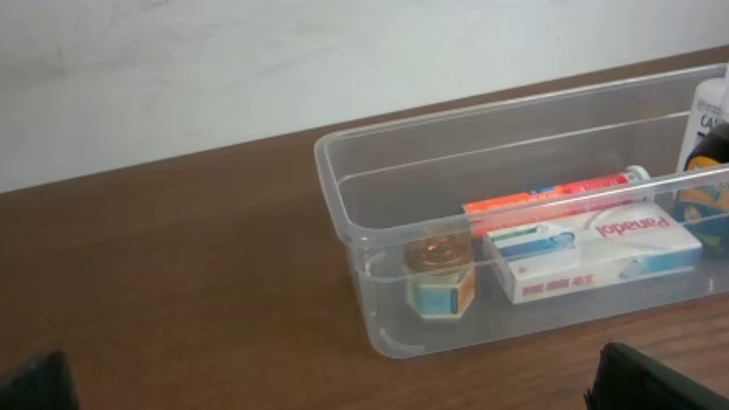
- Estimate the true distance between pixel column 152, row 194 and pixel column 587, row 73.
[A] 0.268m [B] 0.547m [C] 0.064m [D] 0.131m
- [B]
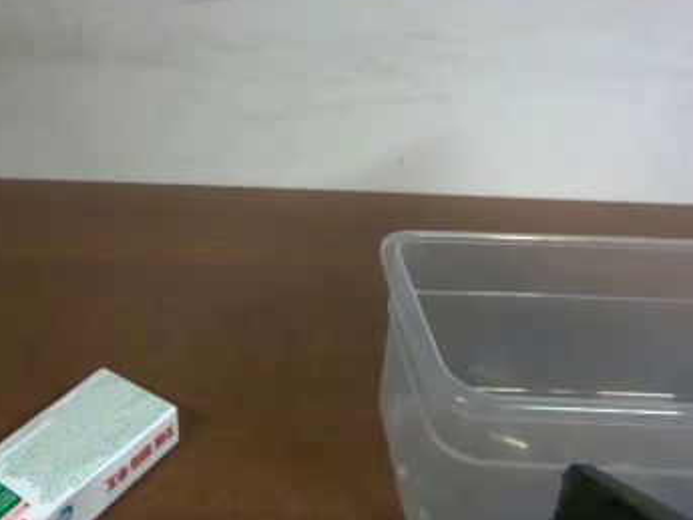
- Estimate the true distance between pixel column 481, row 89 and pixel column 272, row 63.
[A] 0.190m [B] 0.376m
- [A]
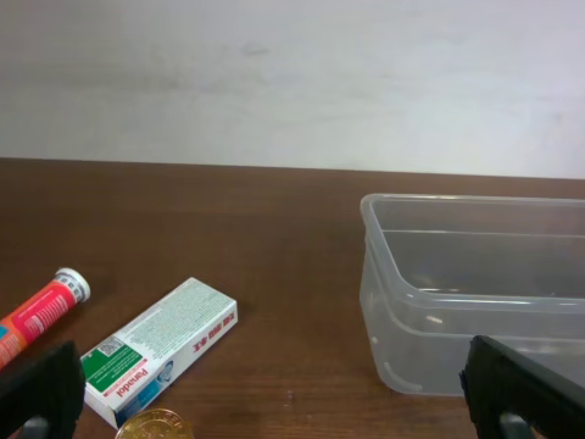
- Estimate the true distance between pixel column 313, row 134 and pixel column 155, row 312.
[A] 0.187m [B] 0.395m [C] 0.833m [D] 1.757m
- [B]
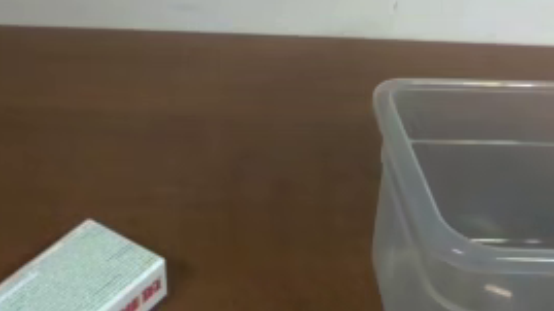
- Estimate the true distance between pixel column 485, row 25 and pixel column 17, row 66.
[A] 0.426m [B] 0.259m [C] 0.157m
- [A]
